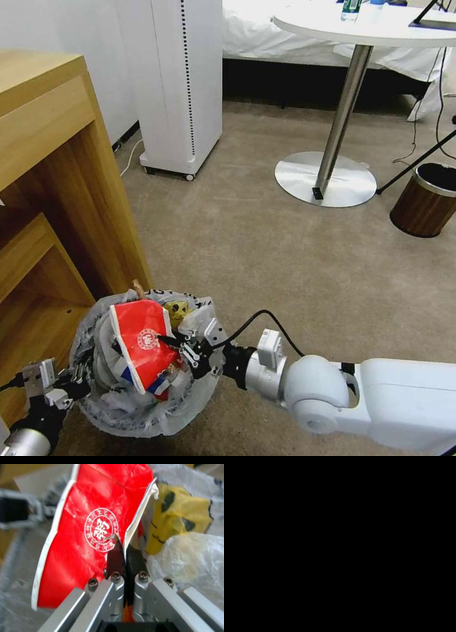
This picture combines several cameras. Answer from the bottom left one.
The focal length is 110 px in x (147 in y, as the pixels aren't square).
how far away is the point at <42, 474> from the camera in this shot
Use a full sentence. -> From the lens, the point at <42, 474> is about 14.1 inches away.
